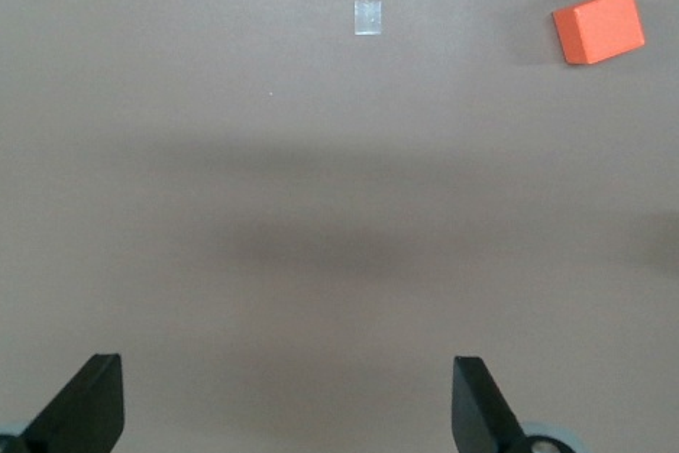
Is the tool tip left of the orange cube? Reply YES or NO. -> YES.
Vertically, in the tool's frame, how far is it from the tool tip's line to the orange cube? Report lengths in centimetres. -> 14.3 up
